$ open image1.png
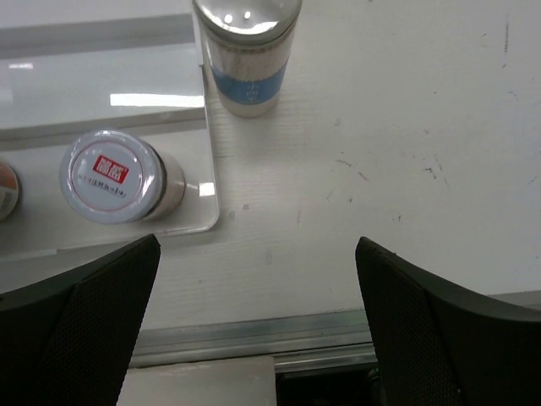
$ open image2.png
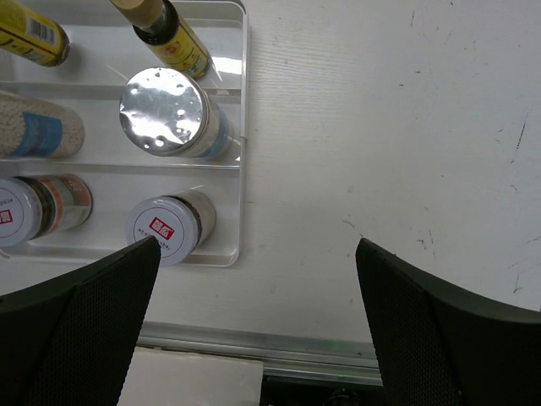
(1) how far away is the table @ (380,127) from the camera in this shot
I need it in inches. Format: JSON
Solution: {"result_in": 14.2}
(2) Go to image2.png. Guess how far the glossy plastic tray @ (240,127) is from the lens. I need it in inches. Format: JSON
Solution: {"result_in": 13.1}
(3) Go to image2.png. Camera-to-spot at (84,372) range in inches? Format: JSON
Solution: {"result_in": 3.6}
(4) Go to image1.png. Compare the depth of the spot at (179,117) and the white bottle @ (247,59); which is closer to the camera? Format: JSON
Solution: {"result": "white bottle @ (247,59)"}
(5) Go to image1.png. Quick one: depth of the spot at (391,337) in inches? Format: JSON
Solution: {"result_in": 4.2}
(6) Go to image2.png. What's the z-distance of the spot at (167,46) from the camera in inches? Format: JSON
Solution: {"result_in": 10.4}
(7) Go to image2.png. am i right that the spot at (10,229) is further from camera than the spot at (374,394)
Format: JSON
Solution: {"result": false}
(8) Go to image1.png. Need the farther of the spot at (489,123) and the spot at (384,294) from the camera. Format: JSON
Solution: {"result": "spot at (489,123)"}
